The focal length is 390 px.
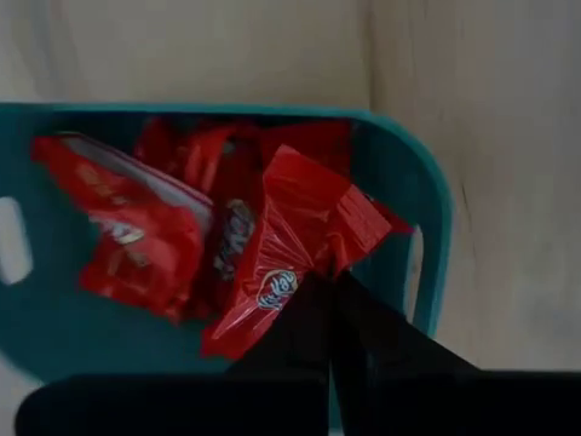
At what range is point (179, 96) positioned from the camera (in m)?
0.158

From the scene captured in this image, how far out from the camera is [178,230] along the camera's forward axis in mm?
119

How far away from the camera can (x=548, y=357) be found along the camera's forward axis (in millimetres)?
171

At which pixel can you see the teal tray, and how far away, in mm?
(1, 317), 142 mm

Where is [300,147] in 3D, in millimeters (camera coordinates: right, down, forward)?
(3, -25, 137)

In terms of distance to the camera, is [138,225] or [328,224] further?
[138,225]

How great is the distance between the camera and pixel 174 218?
118 millimetres

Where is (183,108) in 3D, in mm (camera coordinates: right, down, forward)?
(-33, -34, 122)

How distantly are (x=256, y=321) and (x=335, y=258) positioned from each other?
3.7cm

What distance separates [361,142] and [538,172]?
0.067 m

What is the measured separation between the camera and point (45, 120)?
0.131 m

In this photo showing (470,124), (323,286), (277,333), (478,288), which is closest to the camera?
(277,333)

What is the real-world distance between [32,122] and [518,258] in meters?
0.186

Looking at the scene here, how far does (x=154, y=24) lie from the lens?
0.150m

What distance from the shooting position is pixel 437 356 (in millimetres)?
61

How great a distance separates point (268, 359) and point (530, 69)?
0.444 feet

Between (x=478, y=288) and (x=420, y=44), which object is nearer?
(x=420, y=44)

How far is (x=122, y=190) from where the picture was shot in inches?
5.16

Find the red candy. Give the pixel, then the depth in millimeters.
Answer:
(294,242), 101 millimeters
